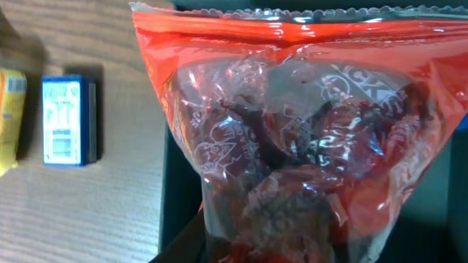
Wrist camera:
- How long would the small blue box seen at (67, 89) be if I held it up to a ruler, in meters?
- 0.075 meters.
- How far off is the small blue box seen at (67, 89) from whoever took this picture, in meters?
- The camera is 0.249 meters from the small blue box seen at (67, 89).
